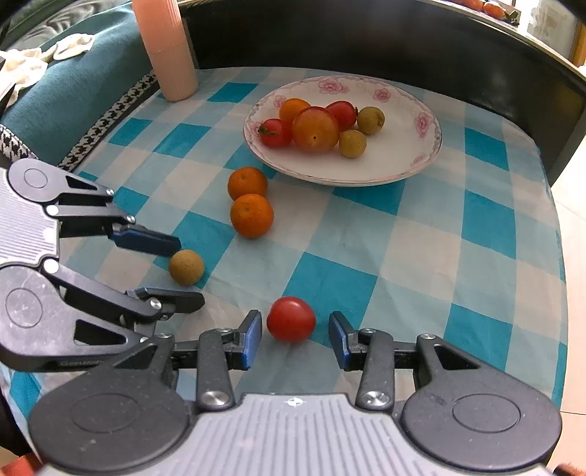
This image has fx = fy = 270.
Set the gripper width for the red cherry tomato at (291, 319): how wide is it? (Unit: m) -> roughly 0.025 meters
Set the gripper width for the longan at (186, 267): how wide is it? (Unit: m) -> roughly 0.026 meters
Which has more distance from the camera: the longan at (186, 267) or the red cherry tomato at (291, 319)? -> the longan
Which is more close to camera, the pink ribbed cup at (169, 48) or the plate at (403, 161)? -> the plate
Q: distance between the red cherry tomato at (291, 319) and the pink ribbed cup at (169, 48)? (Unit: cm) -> roughly 37.2 centimeters
